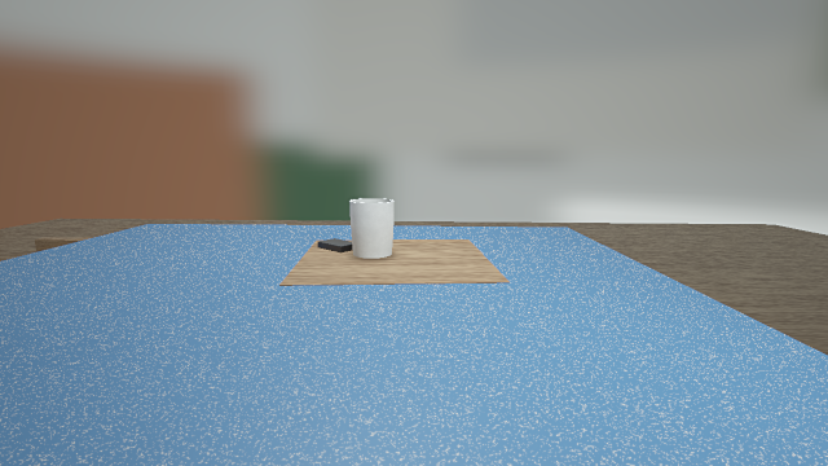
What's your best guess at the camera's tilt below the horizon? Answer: Approximately 10°.
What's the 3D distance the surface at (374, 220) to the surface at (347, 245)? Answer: Approximately 10 cm.
